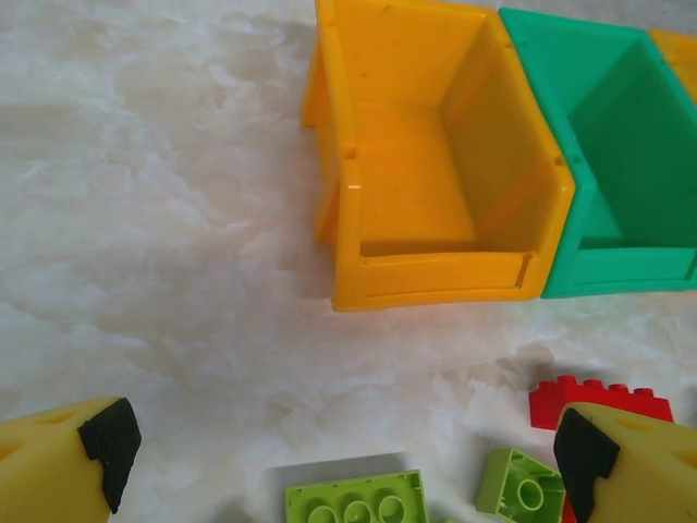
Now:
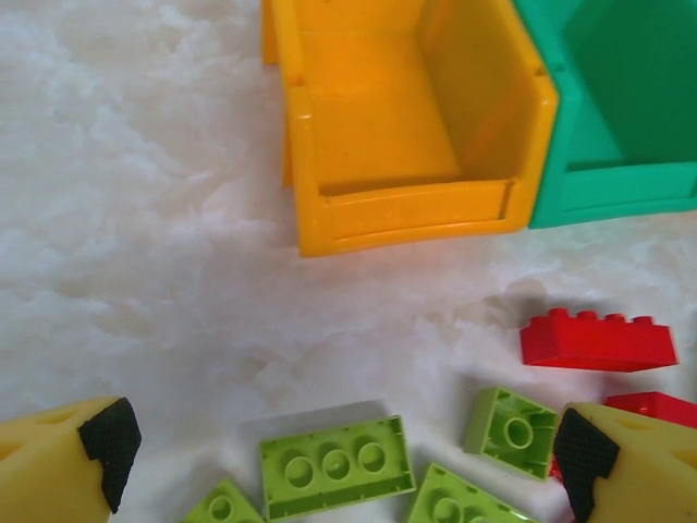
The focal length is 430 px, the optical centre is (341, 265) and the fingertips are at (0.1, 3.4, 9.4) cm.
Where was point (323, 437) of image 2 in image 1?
[345, 488]
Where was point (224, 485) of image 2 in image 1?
out of view
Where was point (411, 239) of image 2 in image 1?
[435, 301]
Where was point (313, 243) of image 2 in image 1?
[347, 299]
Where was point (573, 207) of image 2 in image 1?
[582, 282]
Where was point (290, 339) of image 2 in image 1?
[315, 388]
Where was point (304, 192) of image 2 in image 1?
[347, 252]
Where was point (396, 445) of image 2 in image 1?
[415, 499]
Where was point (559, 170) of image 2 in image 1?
[572, 248]
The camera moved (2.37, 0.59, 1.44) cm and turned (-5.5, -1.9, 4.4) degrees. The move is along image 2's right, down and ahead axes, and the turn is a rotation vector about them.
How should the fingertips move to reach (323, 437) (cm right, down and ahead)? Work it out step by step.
Same point in image 1: (345, 488)
Lens distortion: small
Corrected for the turn = (345, 488) rotated by (5.5, 1.9, -4.4) degrees = (374, 437)
Shift in x = 374 − 323 = 51 px
Pixels from centre = 374 − 341 = 33 px
Depth = (focal length × move right − pixels from centre × move ahead) / shift = (430 × 2.37 − 33 × 1.44) / 51 = (1019.1 − 47.52) / 51 = 971.58 / 51 = 19.1 cm
Right of the camera = (x − centre x) × depth / focal length = (323 − 341) × 19.1 / 430 = -0.8 cm
Down from the camera = (y − centre y) × depth / focal length = (437 − 265) × 19.1 / 430 = 7.6 cm
Offset = (right, down, depth) − fingertips = (-0.8, 7.6, 19.1) − (0.1, 3.4, 9.4) = (-0.9, 4.2, 9.7) cm
Between the fingers? no
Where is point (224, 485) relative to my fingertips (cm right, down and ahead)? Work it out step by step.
Same point in image 1: out of view, so can't triangulate
Estimated depth ≈ 16.9 cm
Right of the camera = (x − centre x) × depth / focal length = (224 − 341) × 16.9 / 430 = -4.6 cm
Down from the camera = (y − centre y) × depth / focal length = (485 − 265) × 16.9 / 430 = 8.6 cm
Offset = (right, down, depth) − fingertips = (-4.6, 8.6, 16.9) − (0.1, 3.4, 9.4) = (-4.7, 5.2, 7.5) cm
Between the fingers? no
